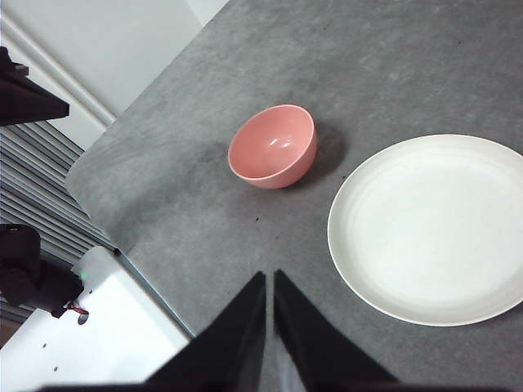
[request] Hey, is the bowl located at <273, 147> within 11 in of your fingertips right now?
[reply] no
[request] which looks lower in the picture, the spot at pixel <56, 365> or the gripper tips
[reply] the spot at pixel <56, 365>
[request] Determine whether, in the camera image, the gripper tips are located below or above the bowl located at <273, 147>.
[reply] below
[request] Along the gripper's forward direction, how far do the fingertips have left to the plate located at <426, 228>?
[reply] about 224 mm
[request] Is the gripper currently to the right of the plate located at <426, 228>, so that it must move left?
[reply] no
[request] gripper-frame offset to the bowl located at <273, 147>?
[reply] right: 8 mm / down: 53 mm / forward: 405 mm
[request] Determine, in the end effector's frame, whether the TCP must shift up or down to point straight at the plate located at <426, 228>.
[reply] down
